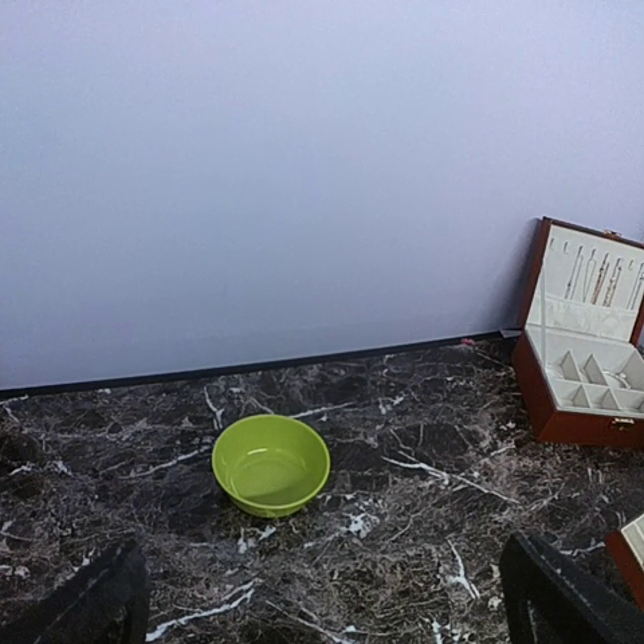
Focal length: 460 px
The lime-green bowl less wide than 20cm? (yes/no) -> Yes.
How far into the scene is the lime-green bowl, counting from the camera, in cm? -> I'd say 47.0cm.
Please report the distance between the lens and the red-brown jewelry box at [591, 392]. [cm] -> Roughly 59.1cm.
